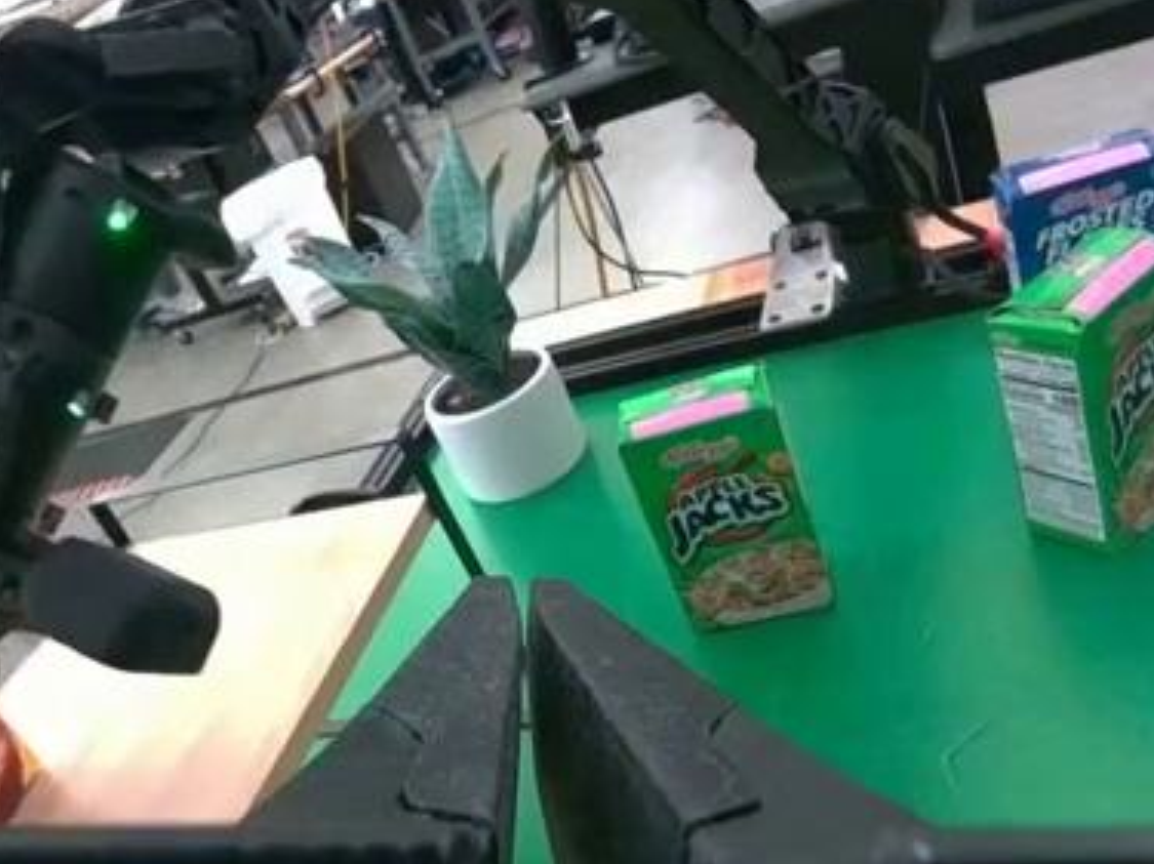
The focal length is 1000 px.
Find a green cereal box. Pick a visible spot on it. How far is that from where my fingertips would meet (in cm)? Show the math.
Where the fingertips would meet: pixel (523, 621), depth ≈ 11.0 cm
Green cereal box: pixel (1093, 327), depth ≈ 39.3 cm
Forward = object depth - fingertip depth = 39.3 - 11.0 = 28.3 cm
Right of the fingertips ≈ 25.4 cm
Down from the fingertips ≈ -6.7 cm
Total distance = sqrt(forward^2 + right^2 + down^2) = sqrt(28.3^2 + 25.4^2 + (-6.7)^2) = 38.6 cm
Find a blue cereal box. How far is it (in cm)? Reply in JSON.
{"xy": [1075, 192], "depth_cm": 49.6}
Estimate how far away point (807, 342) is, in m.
0.72
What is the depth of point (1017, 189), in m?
0.51
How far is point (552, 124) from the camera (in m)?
1.24
